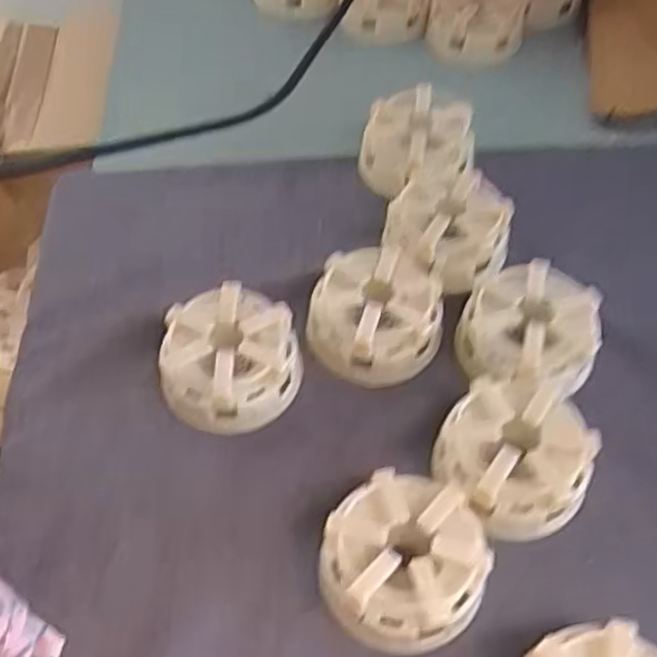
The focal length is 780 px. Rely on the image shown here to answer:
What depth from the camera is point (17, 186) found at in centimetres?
101.3

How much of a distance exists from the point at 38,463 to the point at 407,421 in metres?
0.173

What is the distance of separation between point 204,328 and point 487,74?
0.924 feet

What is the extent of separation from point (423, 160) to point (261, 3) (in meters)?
0.231

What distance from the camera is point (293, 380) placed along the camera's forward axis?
37.8cm

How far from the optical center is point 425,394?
1.240ft

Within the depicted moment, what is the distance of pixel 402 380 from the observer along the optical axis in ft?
1.261

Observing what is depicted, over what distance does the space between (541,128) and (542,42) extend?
10.1cm

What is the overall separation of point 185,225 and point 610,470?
26.1 centimetres

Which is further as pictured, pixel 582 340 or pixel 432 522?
pixel 582 340

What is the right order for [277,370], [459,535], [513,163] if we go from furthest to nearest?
[513,163] → [277,370] → [459,535]

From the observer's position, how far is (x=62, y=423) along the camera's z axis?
37.5 centimetres

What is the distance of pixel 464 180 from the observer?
0.431 meters

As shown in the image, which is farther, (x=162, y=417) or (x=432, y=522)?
(x=162, y=417)

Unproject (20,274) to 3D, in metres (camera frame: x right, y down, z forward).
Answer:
(-0.430, -0.075, 1.087)

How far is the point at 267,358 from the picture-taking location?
36.0cm

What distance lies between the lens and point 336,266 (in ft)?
1.291

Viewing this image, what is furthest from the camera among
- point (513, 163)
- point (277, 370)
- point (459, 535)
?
point (513, 163)

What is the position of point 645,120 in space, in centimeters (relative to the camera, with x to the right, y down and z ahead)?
(20.0, -13.1, 49.5)

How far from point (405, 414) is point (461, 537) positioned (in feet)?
0.242

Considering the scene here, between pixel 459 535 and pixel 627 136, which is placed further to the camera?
pixel 627 136

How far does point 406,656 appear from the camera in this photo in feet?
1.016

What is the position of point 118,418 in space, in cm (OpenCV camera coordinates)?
(-10.1, 4.3, 37.6)
